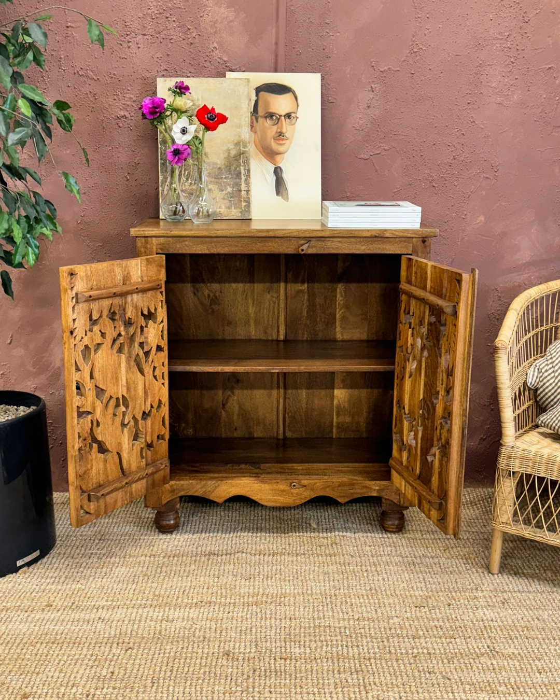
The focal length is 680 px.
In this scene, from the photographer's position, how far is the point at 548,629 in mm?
1820

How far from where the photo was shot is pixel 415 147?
7.94ft

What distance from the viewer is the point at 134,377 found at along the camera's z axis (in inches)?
82.4

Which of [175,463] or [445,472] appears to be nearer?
[445,472]

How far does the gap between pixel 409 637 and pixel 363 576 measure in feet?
0.98

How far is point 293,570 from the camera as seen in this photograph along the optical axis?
6.86 ft

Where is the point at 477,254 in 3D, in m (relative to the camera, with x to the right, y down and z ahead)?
(0.73, -0.35, 2.52)

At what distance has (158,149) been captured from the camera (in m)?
2.34

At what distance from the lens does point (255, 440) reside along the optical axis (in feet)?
8.52

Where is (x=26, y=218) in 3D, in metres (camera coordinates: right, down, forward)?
(-0.71, -0.37, 1.89)

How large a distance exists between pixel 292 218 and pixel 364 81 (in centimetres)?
53

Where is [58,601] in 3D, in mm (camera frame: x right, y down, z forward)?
(-627, 714, 1925)

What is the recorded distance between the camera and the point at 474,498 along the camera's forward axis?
2613 mm

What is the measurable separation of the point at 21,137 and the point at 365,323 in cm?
136

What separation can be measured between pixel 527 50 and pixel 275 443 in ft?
5.45

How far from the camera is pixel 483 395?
264cm

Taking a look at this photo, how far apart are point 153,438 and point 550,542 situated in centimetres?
125

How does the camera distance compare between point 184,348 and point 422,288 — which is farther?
point 184,348

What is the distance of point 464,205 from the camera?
247cm

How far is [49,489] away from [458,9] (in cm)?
210

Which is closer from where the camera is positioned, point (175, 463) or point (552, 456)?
point (552, 456)
